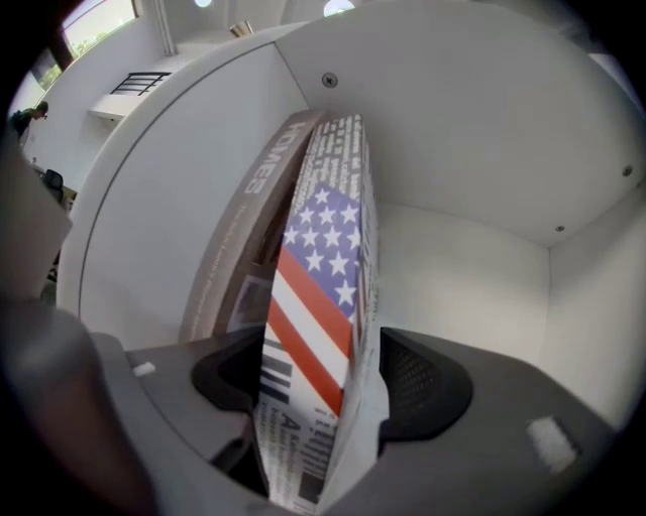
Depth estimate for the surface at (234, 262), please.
7.5 cm
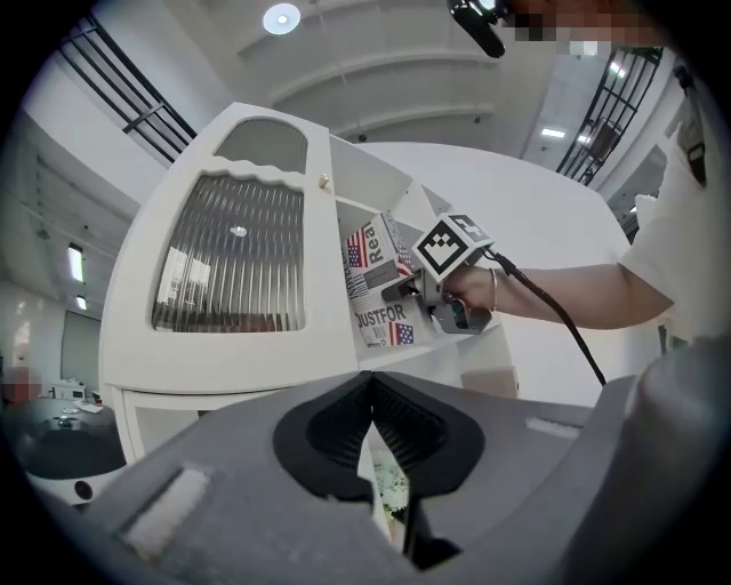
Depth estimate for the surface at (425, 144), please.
134.0 cm
